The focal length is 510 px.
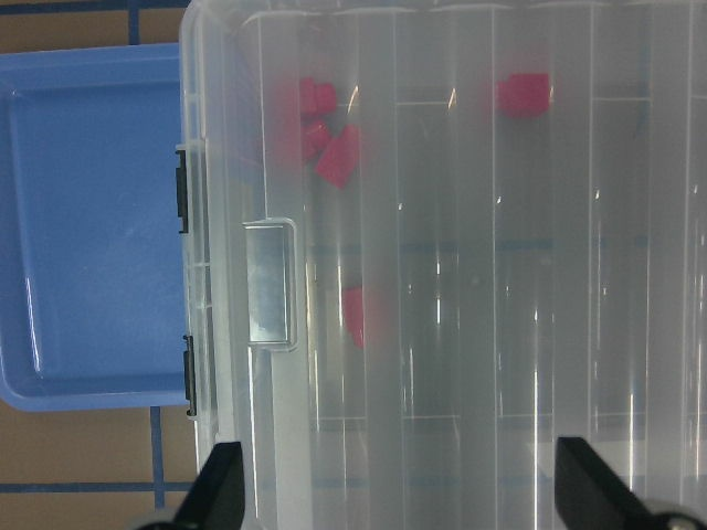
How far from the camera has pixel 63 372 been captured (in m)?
0.51

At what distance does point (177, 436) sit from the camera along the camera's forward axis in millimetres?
510

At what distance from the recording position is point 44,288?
500 millimetres

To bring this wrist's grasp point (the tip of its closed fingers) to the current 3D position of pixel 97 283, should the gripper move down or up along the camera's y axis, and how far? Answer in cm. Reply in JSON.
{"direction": "up", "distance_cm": 4.2}

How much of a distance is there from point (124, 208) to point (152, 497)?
291mm

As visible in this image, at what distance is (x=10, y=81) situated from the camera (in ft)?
1.54

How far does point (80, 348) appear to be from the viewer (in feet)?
1.65

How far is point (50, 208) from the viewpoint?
1.622 feet

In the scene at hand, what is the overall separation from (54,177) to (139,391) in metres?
0.22

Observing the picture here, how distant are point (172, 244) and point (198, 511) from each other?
417mm

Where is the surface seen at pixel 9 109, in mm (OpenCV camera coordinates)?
(-329, -149, 484)

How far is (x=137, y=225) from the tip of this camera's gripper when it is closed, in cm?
41.4

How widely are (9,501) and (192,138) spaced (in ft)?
1.52

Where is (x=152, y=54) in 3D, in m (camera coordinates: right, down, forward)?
(-0.181, -0.190, 0.456)

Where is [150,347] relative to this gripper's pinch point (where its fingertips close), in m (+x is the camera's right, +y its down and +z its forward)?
(-0.214, 0.021, 0.343)

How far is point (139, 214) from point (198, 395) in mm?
256

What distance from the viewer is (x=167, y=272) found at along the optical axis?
498 mm

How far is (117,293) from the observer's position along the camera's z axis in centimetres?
50.0

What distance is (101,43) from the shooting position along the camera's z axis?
1.576 ft

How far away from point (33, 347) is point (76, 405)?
0.252 ft

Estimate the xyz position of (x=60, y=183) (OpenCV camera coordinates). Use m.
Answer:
(-0.285, -0.080, 0.492)
